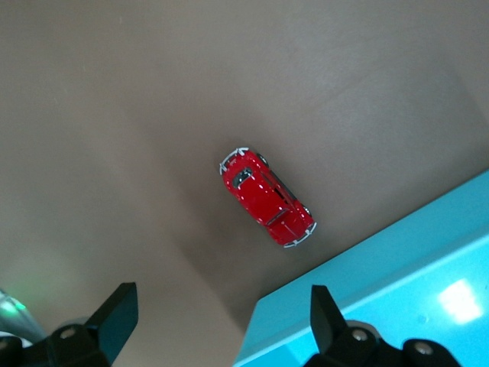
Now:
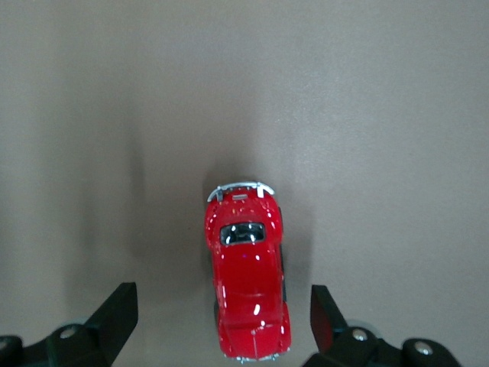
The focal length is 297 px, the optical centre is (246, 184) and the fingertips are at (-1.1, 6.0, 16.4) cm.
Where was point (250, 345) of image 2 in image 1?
[288, 231]
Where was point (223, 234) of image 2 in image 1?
[233, 184]
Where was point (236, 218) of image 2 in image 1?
[235, 173]
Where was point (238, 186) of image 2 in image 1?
[230, 157]
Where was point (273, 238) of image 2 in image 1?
[260, 171]
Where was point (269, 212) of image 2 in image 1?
[252, 159]
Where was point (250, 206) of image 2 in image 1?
[240, 162]
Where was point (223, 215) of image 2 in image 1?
[230, 176]
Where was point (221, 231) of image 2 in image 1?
[234, 184]
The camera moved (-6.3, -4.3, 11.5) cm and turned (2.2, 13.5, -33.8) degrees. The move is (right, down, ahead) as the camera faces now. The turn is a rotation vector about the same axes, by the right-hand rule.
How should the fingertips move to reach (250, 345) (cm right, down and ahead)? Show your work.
Match in image 1: (288, 231)
Lens distortion: small
Without the rotation = (288, 231) rotated by (-2.2, -13.5, 33.8) degrees = (185, 238)
Disparity in y = 238 - 345 = -107 px
Pixels from centre = 238 - 184 = 54 px
Depth = (focal length * move down - pixels from centre * move ahead) / disparity = (297 * (-4.3) - 54 * 11.5) / (-107) = (-1277.1 - 621) / (-107) = -1898.1 / (-107) = 17.7 cm
Right of the camera = (x - centre x) * depth / focal length = (250 - 246) * 17.7 / 297 = 0.2 cm
Down from the camera = (y - centre y) * depth / focal length = (345 - 184) * 17.7 / 297 = 9.6 cm
Offset = (right, down, depth) - fingertips = (0.2, 9.6, 17.7) - (-1.1, 6.0, 16.4) = (1.3, 3.6, 1.3) cm
Is that point where the fingertips would close? no
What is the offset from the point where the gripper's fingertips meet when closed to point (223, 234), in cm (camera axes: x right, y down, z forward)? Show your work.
Match in image 1: (233, 184)
Lens distortion: small
Without the rotation = (233, 184) rotated by (-2.2, -13.5, 33.8) degrees = (164, 167)
Disparity in y = 167 - 234 = -67 px
Pixels from centre = 167 - 184 = -17 px
Depth = (focal length * move down - pixels from centre * move ahead) / disparity = (297 * (-4.3) - (-17) * 11.5) / (-67) = (-1277.1 - (-195.5)) / (-67) = -1081.6 / (-67) = 16.1 cm
Right of the camera = (x - centre x) * depth / focal length = (223 - 246) * 16.1 / 297 = -1.2 cm
Down from the camera = (y - centre y) * depth / focal length = (234 - 184) * 16.1 / 297 = 2.7 cm
Offset = (right, down, depth) - fingertips = (-1.2, 2.7, 16.1) - (-1.1, 6.0, 16.4) = (-0.1, -3.3, -0.3) cm
Is that point where the fingertips would close? no
